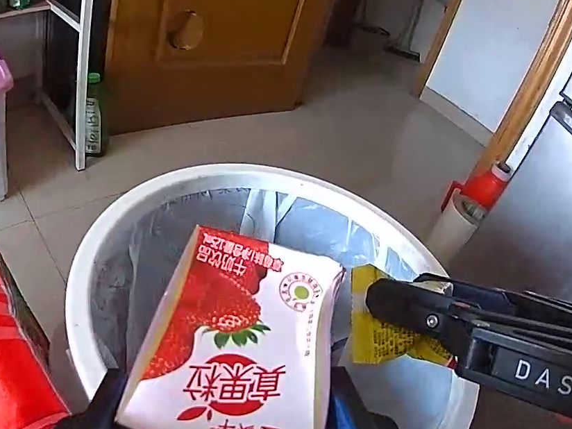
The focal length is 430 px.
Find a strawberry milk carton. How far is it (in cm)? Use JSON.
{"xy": [228, 391], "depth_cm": 10.1}
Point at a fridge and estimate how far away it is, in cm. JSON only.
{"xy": [563, 225], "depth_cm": 49.2}
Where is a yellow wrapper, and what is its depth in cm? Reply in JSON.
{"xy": [374, 341], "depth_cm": 18.0}
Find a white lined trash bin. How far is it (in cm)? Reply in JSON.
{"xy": [131, 248], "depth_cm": 26.6}
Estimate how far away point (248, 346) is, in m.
0.109
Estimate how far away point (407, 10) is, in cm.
279.1
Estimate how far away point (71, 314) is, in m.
0.192
